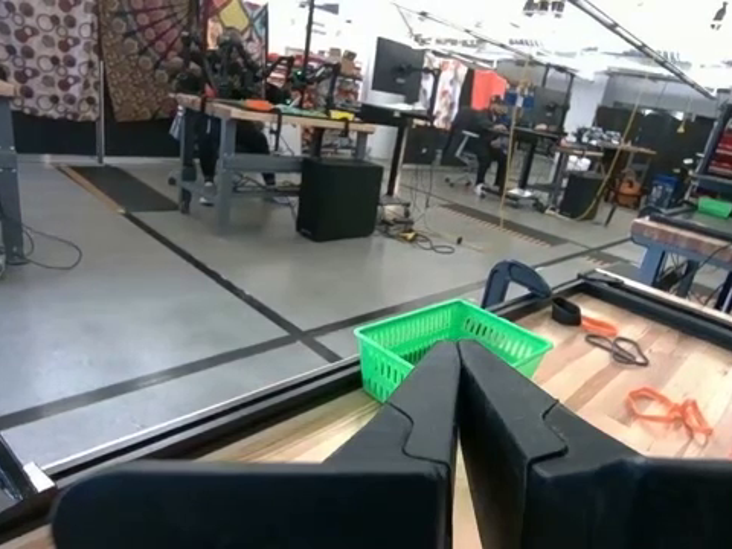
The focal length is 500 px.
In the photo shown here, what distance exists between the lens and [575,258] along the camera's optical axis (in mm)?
4188

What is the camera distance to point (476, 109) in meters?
4.945

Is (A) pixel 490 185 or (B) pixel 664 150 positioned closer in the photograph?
(B) pixel 664 150

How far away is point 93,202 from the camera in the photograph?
380.8 centimetres

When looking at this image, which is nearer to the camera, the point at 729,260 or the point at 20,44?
the point at 729,260

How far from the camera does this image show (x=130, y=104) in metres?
4.611

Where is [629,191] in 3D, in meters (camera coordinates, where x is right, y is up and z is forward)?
(2.778, 0.879, 4.957)

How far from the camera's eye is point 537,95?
15.949 ft

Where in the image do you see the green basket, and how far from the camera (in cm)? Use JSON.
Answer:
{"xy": [389, 359], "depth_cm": 38.2}

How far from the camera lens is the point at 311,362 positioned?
2140 millimetres

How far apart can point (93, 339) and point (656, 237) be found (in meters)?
2.177

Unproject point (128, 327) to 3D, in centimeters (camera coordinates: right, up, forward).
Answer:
(-101.1, -22.7, 222.4)

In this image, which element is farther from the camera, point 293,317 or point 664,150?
point 664,150

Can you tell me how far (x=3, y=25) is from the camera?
156.35 inches

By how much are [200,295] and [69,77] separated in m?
2.888

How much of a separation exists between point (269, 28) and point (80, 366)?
3242 mm

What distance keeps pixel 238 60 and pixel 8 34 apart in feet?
6.215

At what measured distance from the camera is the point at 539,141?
16.759 ft
